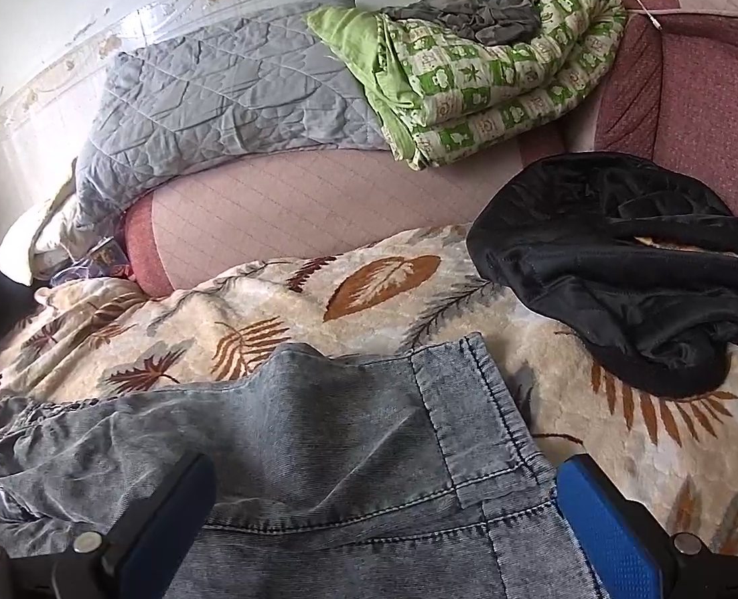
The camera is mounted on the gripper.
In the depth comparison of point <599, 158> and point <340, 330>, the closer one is point <340, 330>.
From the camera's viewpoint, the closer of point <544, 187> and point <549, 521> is point <549, 521>.
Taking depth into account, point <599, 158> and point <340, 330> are 455 millimetres apart.
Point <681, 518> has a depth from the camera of 171 millimetres.
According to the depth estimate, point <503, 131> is 533 millimetres from the camera.
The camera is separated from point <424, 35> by 498 millimetres.
